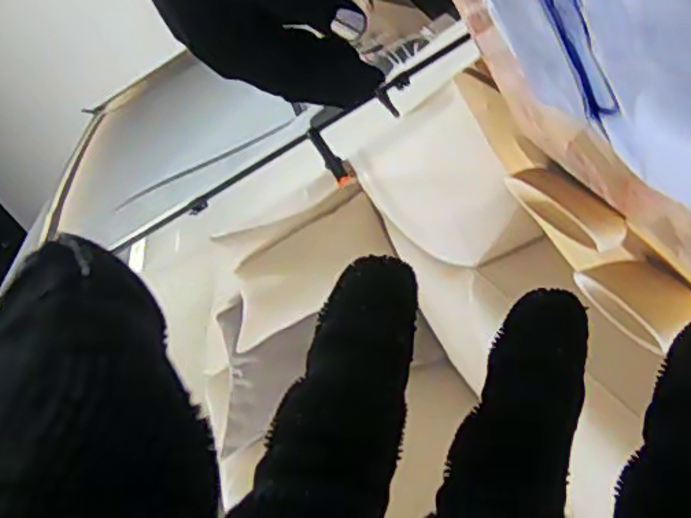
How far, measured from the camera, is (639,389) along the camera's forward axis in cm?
48.9

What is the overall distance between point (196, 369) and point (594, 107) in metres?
0.485

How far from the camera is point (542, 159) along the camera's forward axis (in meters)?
0.766

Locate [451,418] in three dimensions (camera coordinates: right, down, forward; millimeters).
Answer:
(81, 120, 561)

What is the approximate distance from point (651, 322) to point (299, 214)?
57.3 cm

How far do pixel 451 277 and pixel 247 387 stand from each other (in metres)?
0.220

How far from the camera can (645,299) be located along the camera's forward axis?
549 millimetres

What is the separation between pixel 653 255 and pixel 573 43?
19.1 centimetres

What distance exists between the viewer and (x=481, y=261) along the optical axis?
704 millimetres

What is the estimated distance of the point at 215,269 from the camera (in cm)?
99.0

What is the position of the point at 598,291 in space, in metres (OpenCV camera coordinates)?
(0.203, 0.025, 0.585)

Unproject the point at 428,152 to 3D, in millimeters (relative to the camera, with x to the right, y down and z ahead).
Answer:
(108, -136, 946)

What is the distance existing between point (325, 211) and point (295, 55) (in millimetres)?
610

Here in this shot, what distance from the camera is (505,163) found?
833 mm

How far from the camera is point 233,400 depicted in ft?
2.352

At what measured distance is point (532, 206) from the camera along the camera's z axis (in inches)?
28.29

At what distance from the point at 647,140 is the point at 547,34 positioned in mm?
111

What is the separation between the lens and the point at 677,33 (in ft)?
1.103
